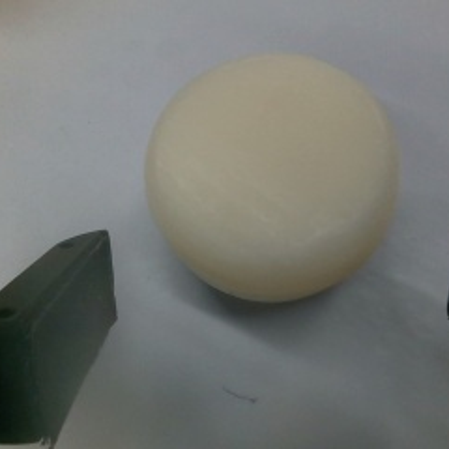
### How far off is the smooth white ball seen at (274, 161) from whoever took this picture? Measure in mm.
about 99 millimetres

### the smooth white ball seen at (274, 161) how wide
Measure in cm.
about 6.3 centimetres

